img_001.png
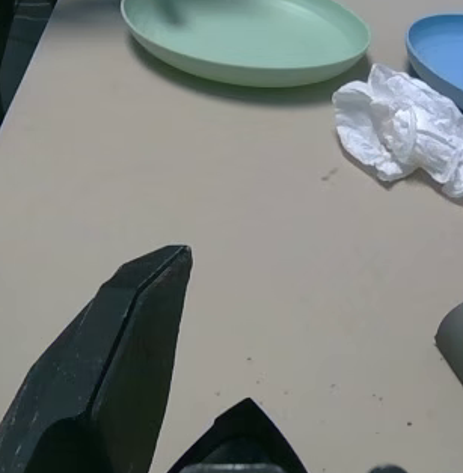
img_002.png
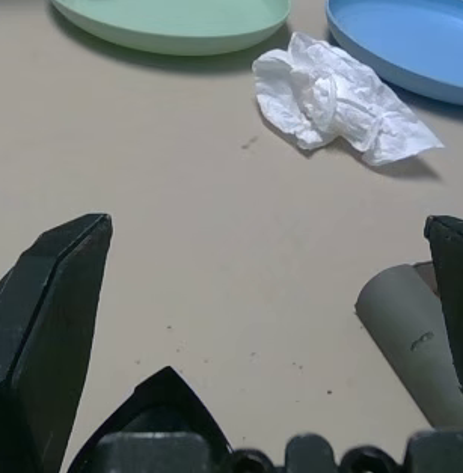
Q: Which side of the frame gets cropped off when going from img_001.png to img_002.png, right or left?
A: Left.
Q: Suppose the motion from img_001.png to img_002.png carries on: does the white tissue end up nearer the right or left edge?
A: Left.
